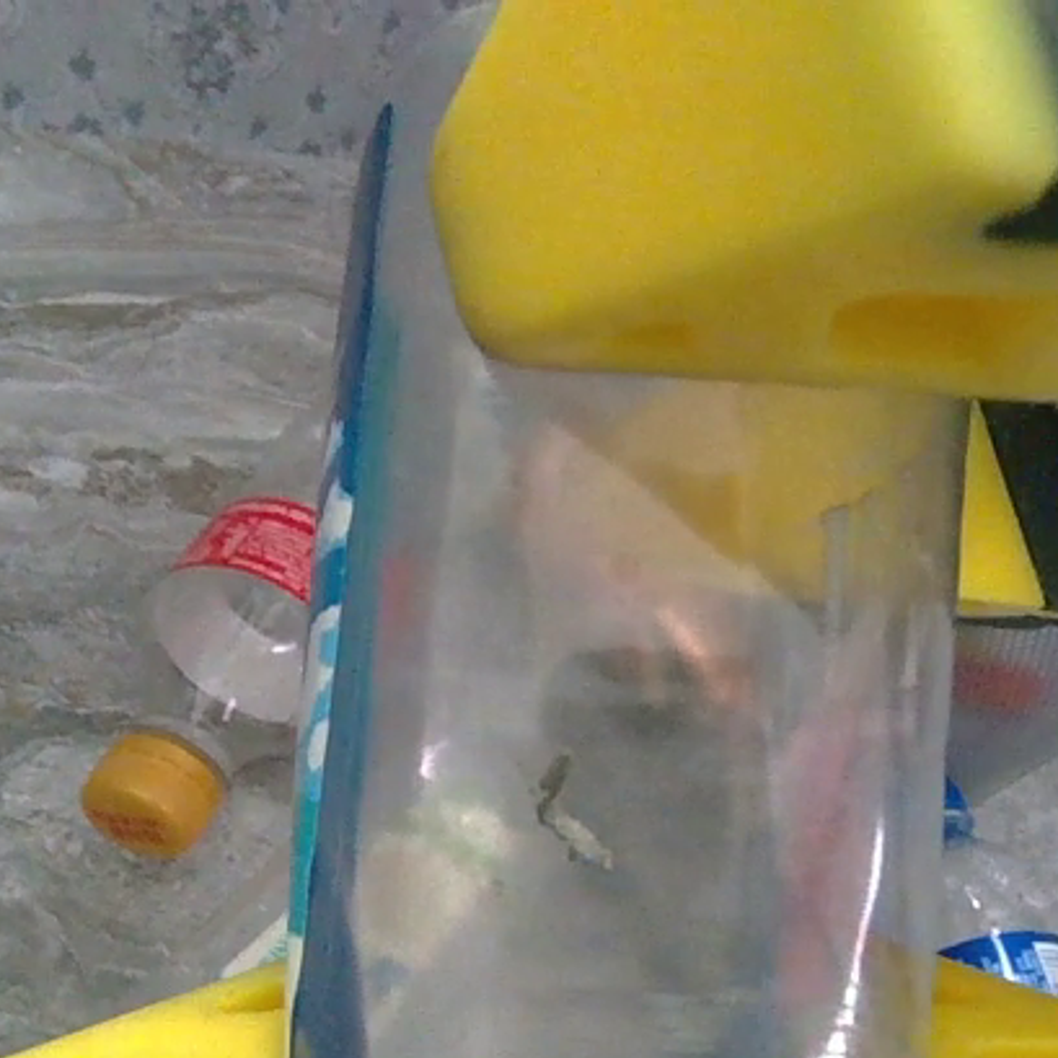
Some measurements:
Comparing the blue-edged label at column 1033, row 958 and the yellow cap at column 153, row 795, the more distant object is the blue-edged label.
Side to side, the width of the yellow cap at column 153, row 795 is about 3 cm.
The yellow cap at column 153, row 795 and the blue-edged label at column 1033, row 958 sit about 27 cm from each other.
